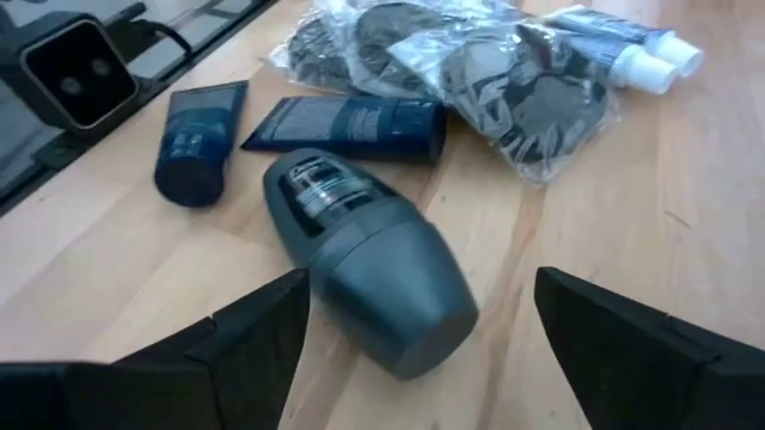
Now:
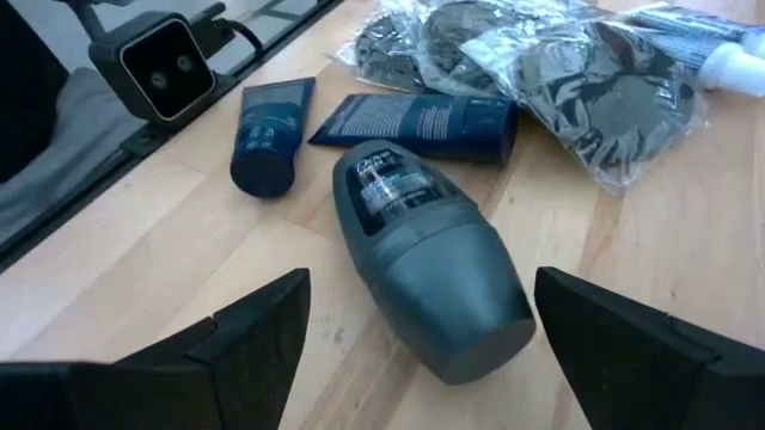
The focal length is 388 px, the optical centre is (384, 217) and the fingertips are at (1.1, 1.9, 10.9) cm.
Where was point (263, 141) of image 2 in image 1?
[188, 149]
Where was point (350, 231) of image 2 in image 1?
[289, 235]
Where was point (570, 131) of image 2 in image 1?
[495, 130]
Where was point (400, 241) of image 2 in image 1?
[345, 241]
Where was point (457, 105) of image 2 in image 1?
[386, 107]
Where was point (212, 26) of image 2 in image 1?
[131, 28]
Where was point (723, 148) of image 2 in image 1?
[633, 142]
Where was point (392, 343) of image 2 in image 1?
[330, 344]
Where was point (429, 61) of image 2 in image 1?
[359, 63]
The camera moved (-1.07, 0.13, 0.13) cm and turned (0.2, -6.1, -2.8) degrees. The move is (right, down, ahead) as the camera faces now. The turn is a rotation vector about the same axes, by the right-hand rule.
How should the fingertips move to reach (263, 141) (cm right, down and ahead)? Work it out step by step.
Match in image 1: (188, 149)
Lens distortion: small
With the camera's turn undone = (188, 149) rotated by (-0.2, 6.1, 2.8) degrees = (241, 145)
Disparity in x = 241 − 263 = -22 px
Pixels from centre = 241 − 384 = -143 px
Depth = (focal length × move right − pixels from centre × move ahead) ÷ disparity = (388 × (-1.07) − (-143) × 0.13) ÷ (-22) = (-415.16 − (-18.59)) ÷ (-22) = -396.57 ÷ (-22) = 18.0 cm
Right of the camera = (x − centre x) × depth ÷ focal length = (263 − 384) × 18.0 ÷ 388 = -5.6 cm
Down from the camera = (y − centre y) × depth ÷ focal length = (141 − 217) × 18.0 ÷ 388 = -3.5 cm
Offset = (right, down, depth) − fingertips = (-5.6, -3.5, 18.0) − (1.1, 1.9, 10.9) = (-6.7, -5.4, 7.1) cm
Between the fingers? no
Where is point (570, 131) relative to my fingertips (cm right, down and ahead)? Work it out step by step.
Match in image 1: (495, 130)
Lens distortion: small
With the camera's turn undone = (495, 130) rotated by (-0.2, 6.1, 2.8) degrees = (545, 135)
Disparity in x = 545 − 570 = -25 px
Pixels from centre = 545 − 384 = 161 px
Depth = (focal length × move right − pixels from centre × move ahead) ÷ disparity = (388 × (-1.07) − 161 × 0.13) ÷ (-25) = (-415.16 − 20.93) ÷ (-25) = -436.09 ÷ (-25) = 17.4 cm
Right of the camera = (x − centre x) × depth ÷ focal length = (570 − 384) × 17.4 ÷ 388 = 8.3 cm
Down from the camera = (y − centre y) × depth ÷ focal length = (131 − 217) × 17.4 ÷ 388 = -3.9 cm
Offset = (right, down, depth) − fingertips = (8.3, -3.9, 17.4) − (1.1, 1.9, 10.9) = (7.2, -5.8, 6.5) cm
Between the fingers? no
